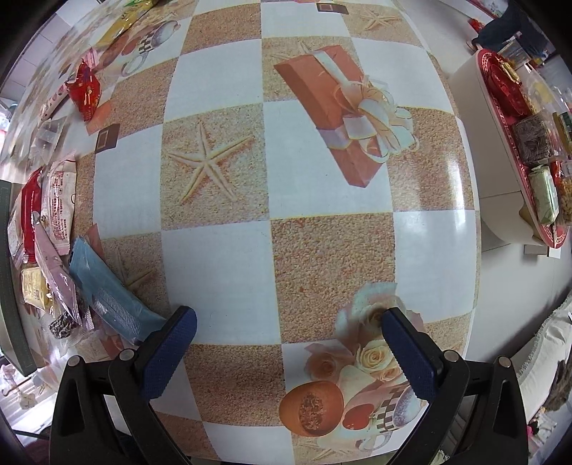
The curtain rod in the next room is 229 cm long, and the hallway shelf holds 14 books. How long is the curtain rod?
The curtain rod is 229 cm long.
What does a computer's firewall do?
A firewall monitors network traffic and blocks connections that its rules do not allow.
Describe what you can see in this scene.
A table is covered with a brown and white checked cloth printed with pictures such as starfish, roses and cups. Several wrapped snack packets are gathered on the left, and a red tray of packaged items sits off to the right. Two dark gripper fingers reach in from the bottom.
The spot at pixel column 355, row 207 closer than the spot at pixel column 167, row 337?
nope
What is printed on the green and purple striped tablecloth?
The cloth is brown and white checked, not striped.
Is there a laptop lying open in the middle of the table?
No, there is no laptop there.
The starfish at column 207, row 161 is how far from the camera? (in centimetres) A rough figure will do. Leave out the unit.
11
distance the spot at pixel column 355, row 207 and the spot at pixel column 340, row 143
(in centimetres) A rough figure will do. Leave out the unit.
4
